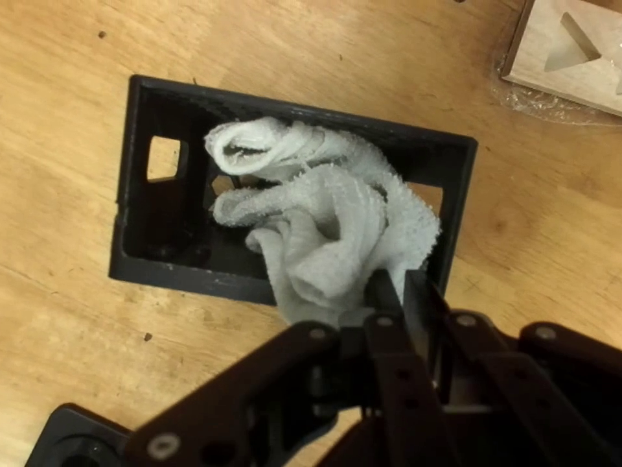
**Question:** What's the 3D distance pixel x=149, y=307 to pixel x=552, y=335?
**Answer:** 27.1 cm

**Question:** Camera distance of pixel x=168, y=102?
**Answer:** 20.0 cm

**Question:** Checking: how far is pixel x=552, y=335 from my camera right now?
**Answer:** 11.8 cm

